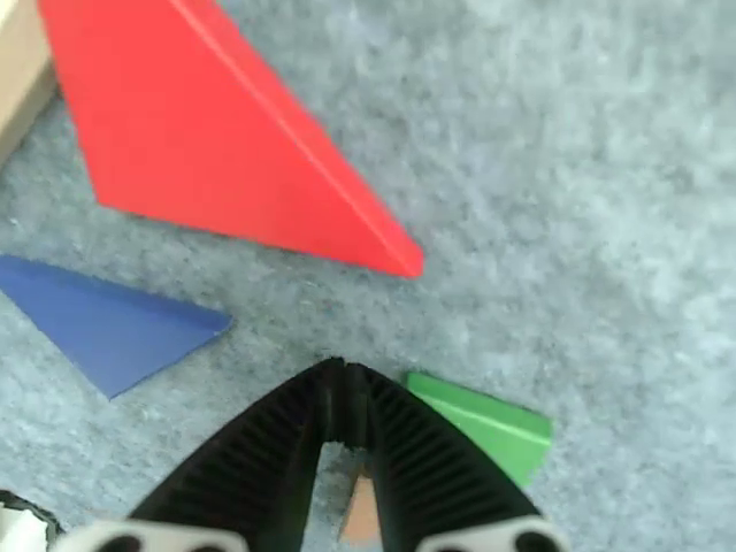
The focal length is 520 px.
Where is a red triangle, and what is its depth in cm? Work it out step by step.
Pixel: (196, 138)
Edges: (208, 229), (251, 48)
Size in pixels = sqrt((251 - 208)^2 + (229 - 48)^2) = 186 px
Physical size ≈ 3.6 cm
Depth = focal length * physical size / size in pixels = 520 * 3.6 / 186 = 10.1 cm
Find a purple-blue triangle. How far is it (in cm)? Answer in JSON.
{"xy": [121, 334], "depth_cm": 12.7}
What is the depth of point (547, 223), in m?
0.099
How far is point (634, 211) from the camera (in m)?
0.094
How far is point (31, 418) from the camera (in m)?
0.169
